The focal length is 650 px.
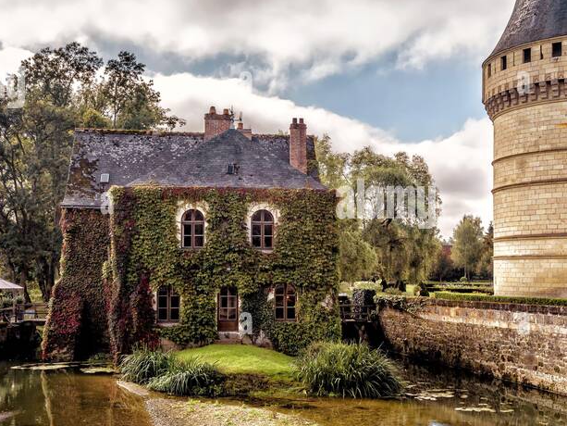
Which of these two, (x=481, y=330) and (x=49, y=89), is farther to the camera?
(x=49, y=89)

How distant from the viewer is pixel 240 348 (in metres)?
22.8

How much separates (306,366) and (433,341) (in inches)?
323

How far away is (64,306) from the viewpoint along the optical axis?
2568 centimetres

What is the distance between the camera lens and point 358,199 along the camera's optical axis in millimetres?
39451

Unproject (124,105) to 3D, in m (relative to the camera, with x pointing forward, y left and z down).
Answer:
(43.83, 9.86, -6.78)

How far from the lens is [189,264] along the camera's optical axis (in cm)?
2424

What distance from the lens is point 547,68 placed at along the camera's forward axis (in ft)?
77.7

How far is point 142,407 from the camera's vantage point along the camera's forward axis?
17.4 m

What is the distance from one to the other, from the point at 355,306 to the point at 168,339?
1046 cm

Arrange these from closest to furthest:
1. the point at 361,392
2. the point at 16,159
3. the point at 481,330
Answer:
1. the point at 361,392
2. the point at 481,330
3. the point at 16,159

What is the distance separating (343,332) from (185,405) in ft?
45.2

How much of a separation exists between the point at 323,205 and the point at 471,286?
887 inches

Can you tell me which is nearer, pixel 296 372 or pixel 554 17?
pixel 296 372

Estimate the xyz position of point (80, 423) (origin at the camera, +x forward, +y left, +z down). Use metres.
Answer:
(15.81, 4.66, 4.95)

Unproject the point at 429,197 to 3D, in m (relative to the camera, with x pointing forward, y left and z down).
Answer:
(40.41, -9.36, -0.96)

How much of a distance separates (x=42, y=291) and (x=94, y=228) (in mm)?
15292

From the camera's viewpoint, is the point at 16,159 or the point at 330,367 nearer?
the point at 330,367

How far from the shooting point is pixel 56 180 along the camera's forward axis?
36289mm

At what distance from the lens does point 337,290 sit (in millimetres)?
23955

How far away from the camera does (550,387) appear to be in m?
18.8

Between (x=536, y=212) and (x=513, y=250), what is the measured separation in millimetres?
1855

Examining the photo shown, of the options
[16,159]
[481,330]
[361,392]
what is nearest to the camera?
[361,392]
